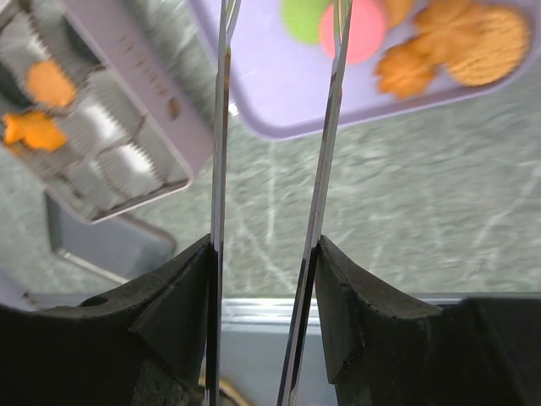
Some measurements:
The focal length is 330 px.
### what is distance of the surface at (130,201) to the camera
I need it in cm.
36.6 centimeters

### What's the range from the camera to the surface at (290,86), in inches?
10.8 inches

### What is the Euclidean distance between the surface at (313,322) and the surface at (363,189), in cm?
26.5 centimeters

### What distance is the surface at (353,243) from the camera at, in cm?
37.7 centimeters

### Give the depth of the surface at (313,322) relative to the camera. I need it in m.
0.502 meters

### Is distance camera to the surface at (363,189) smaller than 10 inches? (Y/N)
N

